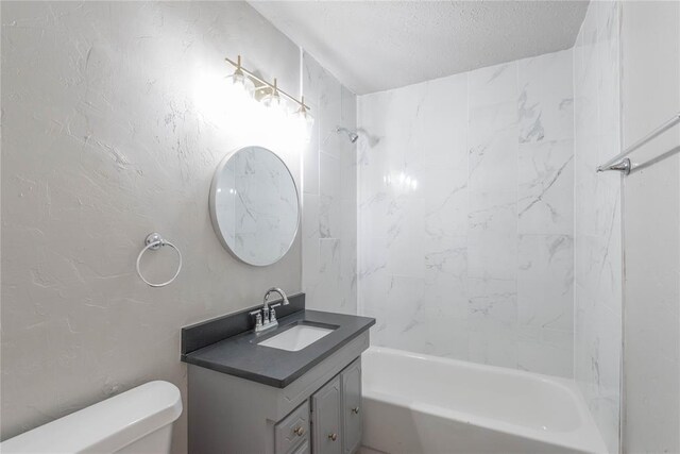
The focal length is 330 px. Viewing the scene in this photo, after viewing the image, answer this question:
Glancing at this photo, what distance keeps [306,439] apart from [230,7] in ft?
6.37

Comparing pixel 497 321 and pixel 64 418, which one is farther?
pixel 497 321

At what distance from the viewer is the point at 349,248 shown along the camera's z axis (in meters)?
2.62

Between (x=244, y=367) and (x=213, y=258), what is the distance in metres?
0.51

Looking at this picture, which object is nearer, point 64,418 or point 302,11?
point 64,418

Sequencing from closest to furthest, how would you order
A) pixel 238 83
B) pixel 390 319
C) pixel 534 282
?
pixel 238 83 < pixel 534 282 < pixel 390 319

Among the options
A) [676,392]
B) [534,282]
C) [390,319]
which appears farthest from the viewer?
[390,319]

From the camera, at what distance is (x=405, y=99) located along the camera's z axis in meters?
2.58

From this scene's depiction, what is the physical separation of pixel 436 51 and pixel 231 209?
1.63m

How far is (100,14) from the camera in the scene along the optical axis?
1.07 m

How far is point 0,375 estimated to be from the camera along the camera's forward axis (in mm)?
849

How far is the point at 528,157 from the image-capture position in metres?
2.18

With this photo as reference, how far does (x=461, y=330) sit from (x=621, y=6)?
1.95 meters

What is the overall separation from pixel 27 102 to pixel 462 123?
2.32 m

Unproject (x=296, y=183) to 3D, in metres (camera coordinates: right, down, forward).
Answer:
(-0.26, -0.27, 2.02)

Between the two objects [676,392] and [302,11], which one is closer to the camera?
[676,392]

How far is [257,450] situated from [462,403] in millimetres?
1639

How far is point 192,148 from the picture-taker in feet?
4.51

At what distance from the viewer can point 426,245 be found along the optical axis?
2.49m

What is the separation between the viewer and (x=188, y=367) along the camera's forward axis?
1.32m

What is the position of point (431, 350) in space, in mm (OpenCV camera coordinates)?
(690, 925, 2467)

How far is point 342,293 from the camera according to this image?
2.51m

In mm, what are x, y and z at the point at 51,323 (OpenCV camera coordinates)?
(-829, 278, 945)
